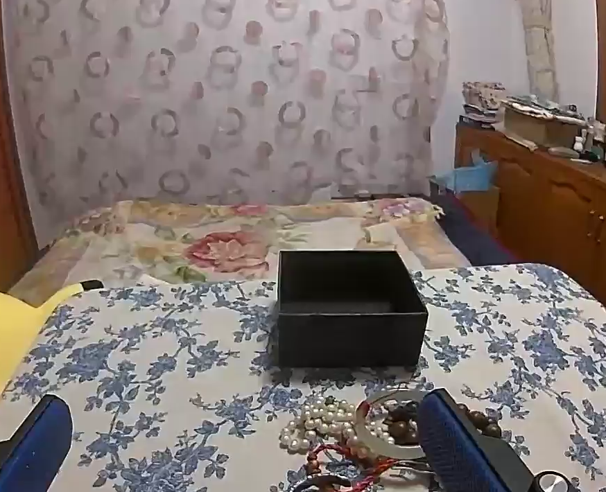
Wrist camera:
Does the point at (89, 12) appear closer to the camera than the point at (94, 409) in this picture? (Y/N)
N
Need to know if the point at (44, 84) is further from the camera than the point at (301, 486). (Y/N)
Y
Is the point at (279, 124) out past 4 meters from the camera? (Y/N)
N
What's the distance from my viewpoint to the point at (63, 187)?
2.06 meters, roughly.
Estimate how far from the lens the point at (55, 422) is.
Maybe 0.09 meters.
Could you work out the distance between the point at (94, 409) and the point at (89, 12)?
~2.15 meters
